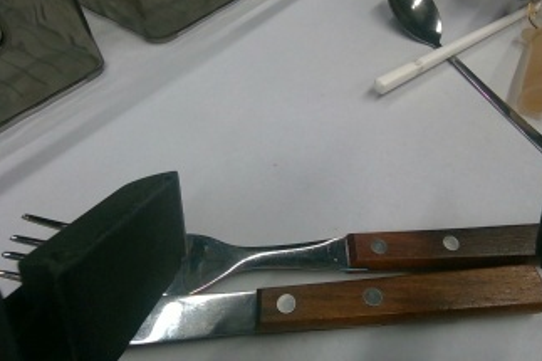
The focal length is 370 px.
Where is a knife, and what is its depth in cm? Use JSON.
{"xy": [495, 289], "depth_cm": 12.0}
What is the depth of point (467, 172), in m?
0.17
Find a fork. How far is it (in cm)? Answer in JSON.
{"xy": [430, 249], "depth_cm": 12.8}
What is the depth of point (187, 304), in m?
0.11
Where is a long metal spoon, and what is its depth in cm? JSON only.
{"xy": [411, 4], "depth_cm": 22.8}
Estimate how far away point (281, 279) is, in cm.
12.8
